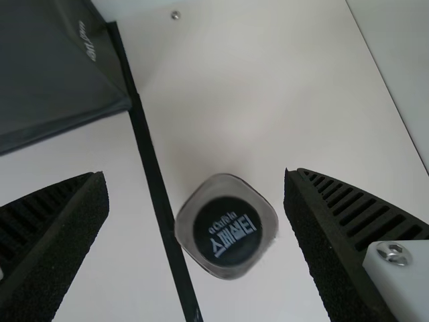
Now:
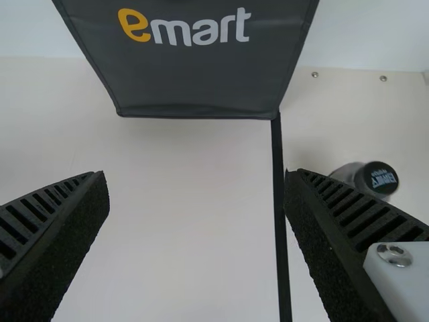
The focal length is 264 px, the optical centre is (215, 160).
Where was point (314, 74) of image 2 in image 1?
[173, 14]
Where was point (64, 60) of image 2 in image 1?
out of view
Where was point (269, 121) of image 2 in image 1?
[126, 112]
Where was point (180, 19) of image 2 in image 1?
out of view
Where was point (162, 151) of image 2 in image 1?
out of view
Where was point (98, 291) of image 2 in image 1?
out of view
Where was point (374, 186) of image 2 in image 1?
[217, 253]
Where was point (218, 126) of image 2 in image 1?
[58, 147]
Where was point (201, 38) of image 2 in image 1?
out of view
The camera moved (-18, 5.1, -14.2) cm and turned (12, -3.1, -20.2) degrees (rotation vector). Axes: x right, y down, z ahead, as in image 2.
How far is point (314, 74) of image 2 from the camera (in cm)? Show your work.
Same point in image 1: (173, 14)
Lens distortion: small
Without the rotation = (173, 14) rotated by (-12, 3.1, 20.2) degrees = (229, 76)
Parallax in x = 229 - 314 = -85 px
Pixels from centre = 229 - 215 = 14 px
Depth = (focal length * move right - pixels from centre * move ahead) / parallax = (264 * (-18) - 14 * (-14.2)) / (-85) = (-4752 - (-198.8)) / (-85) = -4553.2 / (-85) = 53.6 cm
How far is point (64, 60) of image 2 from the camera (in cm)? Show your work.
Same point in image 1: out of view, so can't triangulate
Estimated depth ~ 54.0 cm
